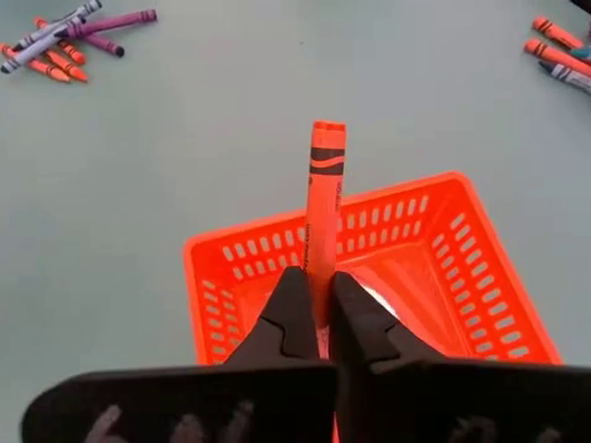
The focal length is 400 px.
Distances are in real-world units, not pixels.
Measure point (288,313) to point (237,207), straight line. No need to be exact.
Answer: 206mm
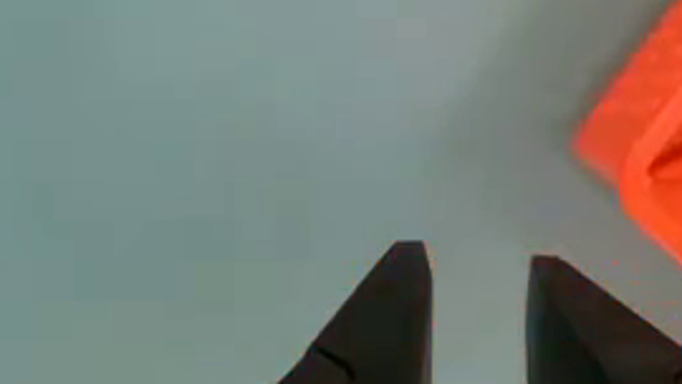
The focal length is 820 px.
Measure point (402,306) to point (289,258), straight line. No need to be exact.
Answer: 95mm
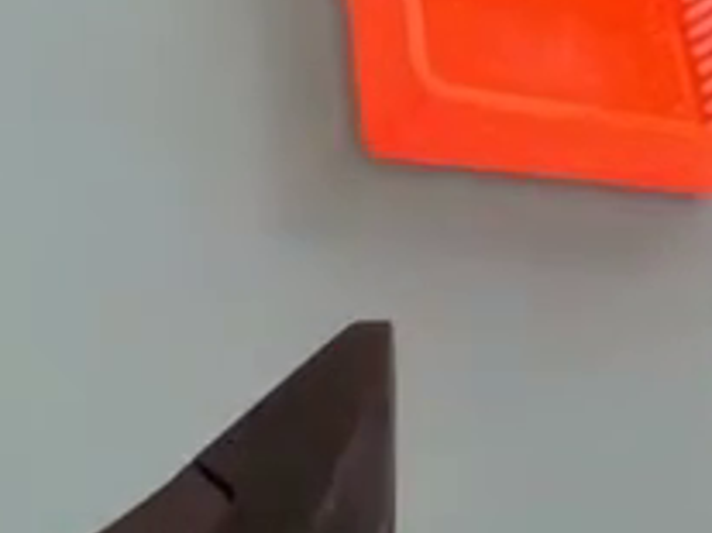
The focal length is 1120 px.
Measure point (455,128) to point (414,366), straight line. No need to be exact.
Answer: 61mm
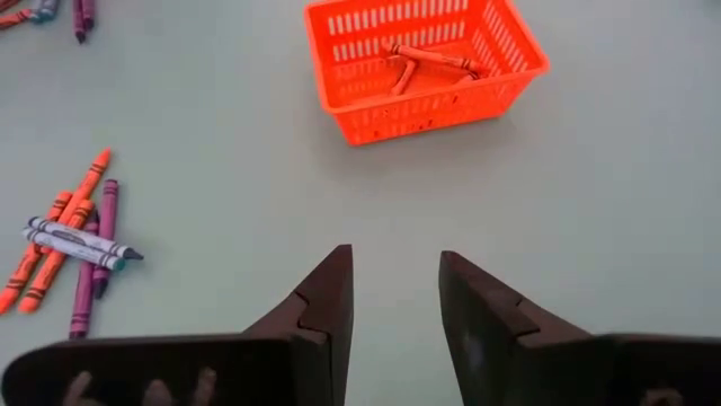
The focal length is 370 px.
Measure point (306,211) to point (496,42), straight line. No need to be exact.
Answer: 198mm
